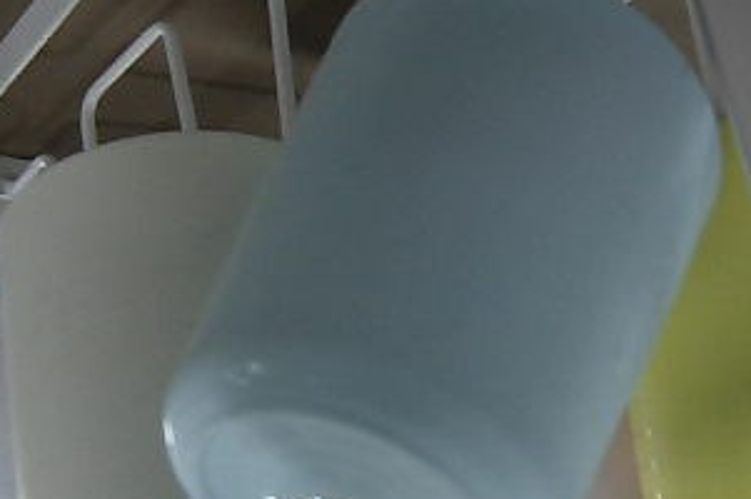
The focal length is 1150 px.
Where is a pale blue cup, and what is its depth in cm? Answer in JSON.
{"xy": [447, 288], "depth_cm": 15.3}
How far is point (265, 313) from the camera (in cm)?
15.3
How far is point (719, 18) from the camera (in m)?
0.208
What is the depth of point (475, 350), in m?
0.150
